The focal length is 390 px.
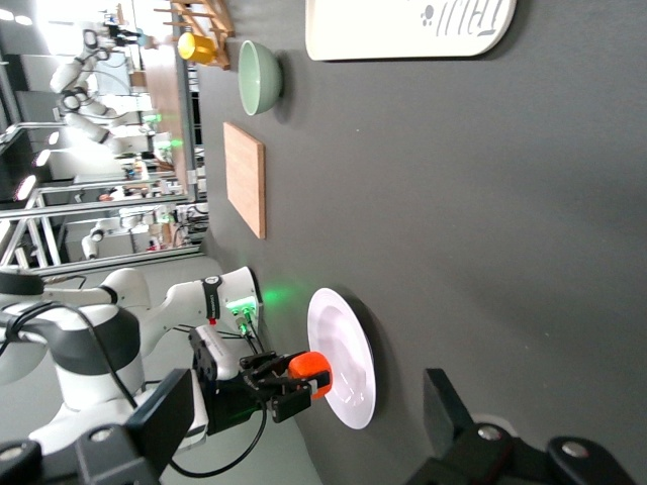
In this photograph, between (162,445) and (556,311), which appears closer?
(162,445)

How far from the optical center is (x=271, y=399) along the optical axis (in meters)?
0.542

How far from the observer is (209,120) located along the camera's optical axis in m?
1.370

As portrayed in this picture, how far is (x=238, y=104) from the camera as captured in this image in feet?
3.327

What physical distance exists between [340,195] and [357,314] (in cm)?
18.7

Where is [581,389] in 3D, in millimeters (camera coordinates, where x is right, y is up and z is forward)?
(195, -112, 297)

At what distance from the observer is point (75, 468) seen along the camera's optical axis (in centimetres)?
9.8

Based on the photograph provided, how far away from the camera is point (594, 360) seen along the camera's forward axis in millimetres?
285

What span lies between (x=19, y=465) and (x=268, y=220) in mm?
853

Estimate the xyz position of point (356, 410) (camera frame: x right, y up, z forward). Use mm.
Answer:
(44, -254, 592)

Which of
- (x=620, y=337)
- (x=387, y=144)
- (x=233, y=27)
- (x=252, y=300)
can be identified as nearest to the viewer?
(x=620, y=337)

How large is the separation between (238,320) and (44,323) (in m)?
0.595

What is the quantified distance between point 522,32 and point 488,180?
0.382ft

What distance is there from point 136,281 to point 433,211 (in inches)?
36.92

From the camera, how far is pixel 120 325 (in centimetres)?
57.5

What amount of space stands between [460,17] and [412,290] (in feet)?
0.940

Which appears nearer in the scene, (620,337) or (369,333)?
(620,337)

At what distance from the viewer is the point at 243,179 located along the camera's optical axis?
3.394 ft

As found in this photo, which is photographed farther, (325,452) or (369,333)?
(325,452)

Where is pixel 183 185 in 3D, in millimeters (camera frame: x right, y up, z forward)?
(-866, 352, 2355)

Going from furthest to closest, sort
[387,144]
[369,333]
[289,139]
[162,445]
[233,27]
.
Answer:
[233,27], [289,139], [369,333], [387,144], [162,445]

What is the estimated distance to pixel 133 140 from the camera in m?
2.614

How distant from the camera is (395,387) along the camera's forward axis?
53.9cm
